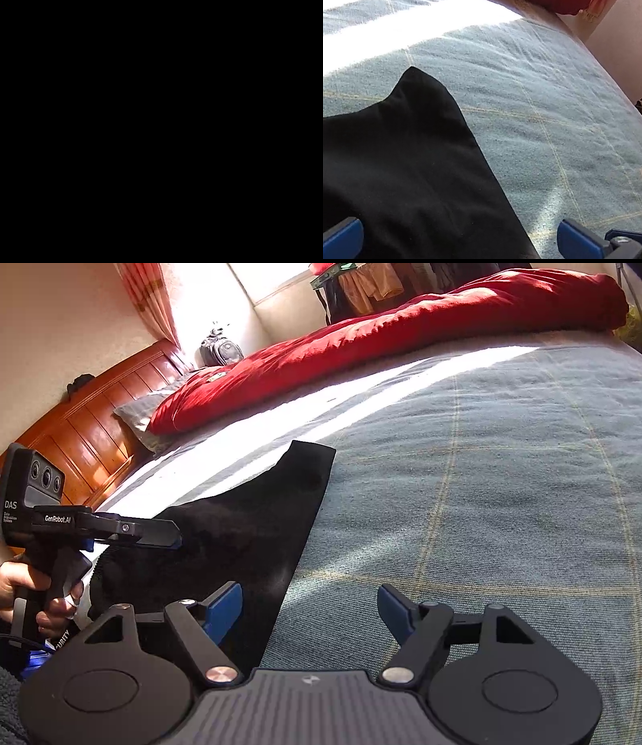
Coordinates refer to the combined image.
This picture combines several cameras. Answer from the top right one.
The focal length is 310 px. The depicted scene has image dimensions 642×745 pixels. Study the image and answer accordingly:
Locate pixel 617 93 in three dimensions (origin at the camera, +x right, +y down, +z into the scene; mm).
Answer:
(324, -89, 685)

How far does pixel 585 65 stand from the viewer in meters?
0.689

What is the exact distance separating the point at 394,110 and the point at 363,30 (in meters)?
0.170

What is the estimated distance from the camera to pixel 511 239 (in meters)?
0.226

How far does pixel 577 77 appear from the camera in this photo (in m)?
0.600

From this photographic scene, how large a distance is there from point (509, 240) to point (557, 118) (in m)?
0.238

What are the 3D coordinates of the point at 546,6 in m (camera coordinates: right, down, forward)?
(0.202, -0.384, 0.894)

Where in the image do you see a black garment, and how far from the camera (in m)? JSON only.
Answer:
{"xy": [332, 184], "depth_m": 0.168}

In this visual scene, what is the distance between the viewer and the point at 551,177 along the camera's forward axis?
32.6cm

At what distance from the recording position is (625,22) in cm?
168.1

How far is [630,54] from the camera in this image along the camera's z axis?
163.3 cm

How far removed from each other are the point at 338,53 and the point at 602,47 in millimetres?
1826

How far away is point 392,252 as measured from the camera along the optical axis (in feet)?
0.550

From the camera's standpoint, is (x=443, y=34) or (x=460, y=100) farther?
(x=443, y=34)

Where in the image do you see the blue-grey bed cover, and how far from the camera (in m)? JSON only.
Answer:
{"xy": [547, 102], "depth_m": 0.439}

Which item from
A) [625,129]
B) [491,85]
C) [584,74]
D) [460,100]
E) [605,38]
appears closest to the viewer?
[460,100]

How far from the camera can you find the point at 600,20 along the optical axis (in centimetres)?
184.7

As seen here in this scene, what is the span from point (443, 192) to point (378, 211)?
6.3 centimetres
